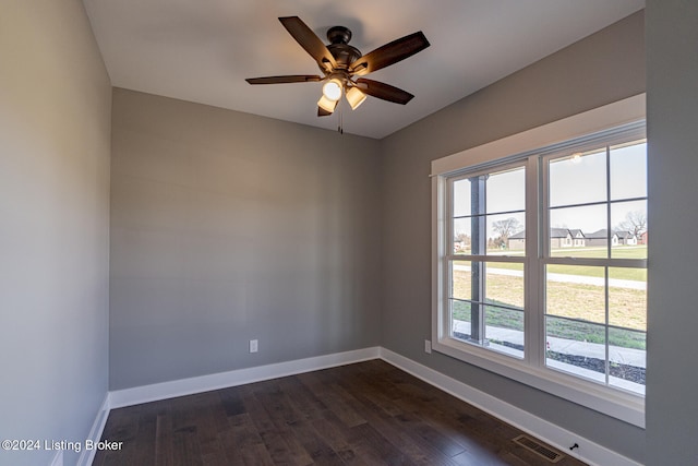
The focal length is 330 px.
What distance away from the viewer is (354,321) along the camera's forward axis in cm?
384

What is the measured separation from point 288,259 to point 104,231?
159 cm

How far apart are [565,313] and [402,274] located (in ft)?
5.54

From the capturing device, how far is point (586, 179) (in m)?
2.17

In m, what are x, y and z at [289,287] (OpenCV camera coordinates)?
(-0.63, 0.58, 3.45)

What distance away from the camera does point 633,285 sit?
1923 mm

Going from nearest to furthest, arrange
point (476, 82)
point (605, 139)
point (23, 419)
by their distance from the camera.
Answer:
point (23, 419) < point (605, 139) < point (476, 82)

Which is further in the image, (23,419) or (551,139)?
(551,139)

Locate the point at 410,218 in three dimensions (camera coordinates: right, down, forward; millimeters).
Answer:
(678, -156, 3580)

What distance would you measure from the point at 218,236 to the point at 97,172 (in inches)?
42.6

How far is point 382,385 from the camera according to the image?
3146mm

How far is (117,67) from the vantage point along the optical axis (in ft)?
8.00

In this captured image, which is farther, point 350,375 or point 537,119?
point 350,375

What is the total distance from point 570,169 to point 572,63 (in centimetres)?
69

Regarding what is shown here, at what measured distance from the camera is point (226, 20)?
76.4 inches

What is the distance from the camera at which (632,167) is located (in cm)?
195

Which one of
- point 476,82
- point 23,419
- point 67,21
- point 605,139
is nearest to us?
point 23,419

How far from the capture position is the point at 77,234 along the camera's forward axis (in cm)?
179

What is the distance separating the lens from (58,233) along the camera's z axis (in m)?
1.48

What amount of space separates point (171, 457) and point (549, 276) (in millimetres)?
2816

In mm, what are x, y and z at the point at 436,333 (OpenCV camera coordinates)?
(856, 979, 3172)

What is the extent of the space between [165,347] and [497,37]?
351 cm

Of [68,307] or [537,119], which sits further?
[537,119]
